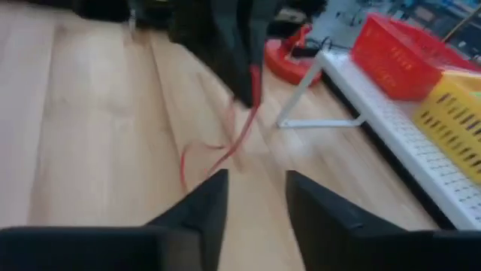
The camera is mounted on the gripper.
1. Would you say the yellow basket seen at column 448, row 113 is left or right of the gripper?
For the yellow basket, it's right.
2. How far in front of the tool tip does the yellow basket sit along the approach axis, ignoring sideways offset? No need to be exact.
Looks like 14 cm.
